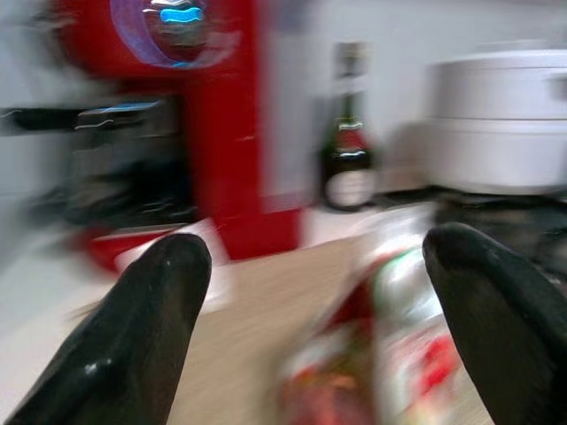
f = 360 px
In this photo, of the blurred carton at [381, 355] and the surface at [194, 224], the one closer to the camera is the blurred carton at [381, 355].
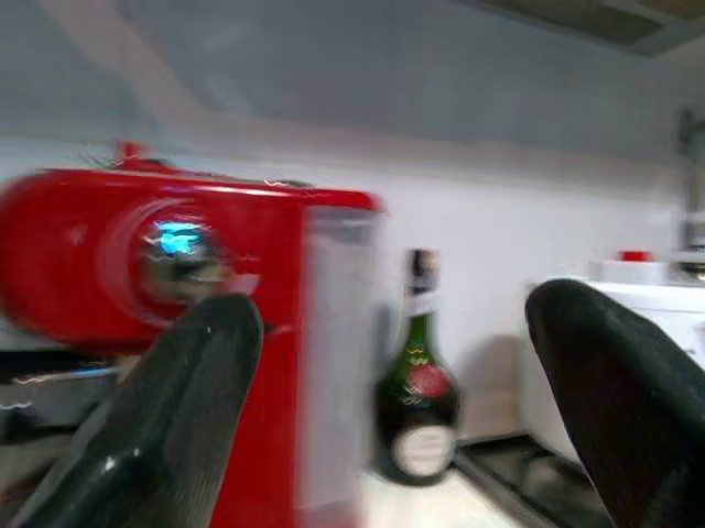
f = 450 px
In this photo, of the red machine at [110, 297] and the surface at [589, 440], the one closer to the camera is the surface at [589, 440].
